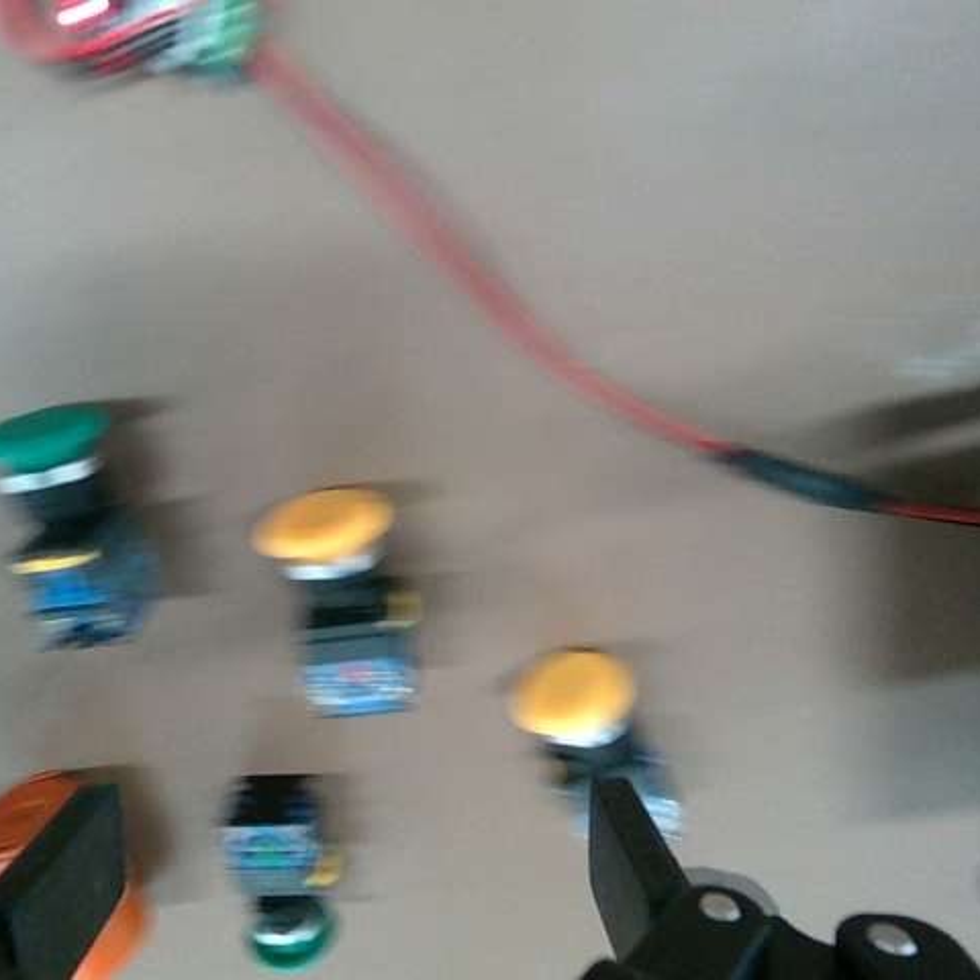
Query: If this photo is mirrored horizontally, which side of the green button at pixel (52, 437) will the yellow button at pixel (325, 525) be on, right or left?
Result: left
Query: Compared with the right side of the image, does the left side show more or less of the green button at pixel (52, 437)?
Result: more
